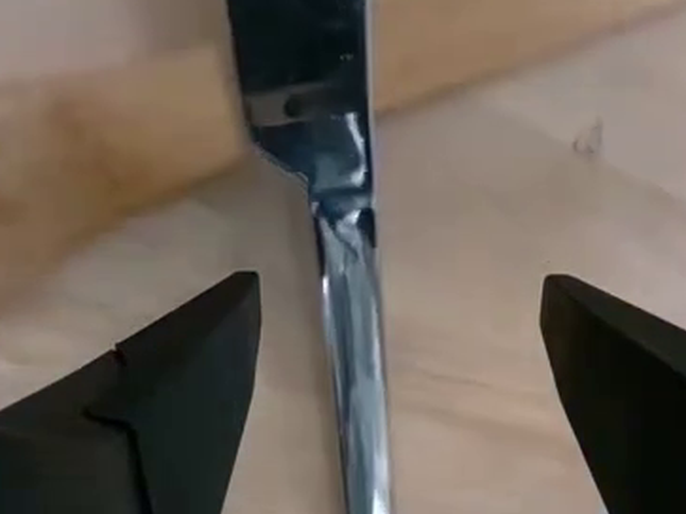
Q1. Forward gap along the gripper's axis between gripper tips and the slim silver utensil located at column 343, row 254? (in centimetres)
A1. About 1.3cm

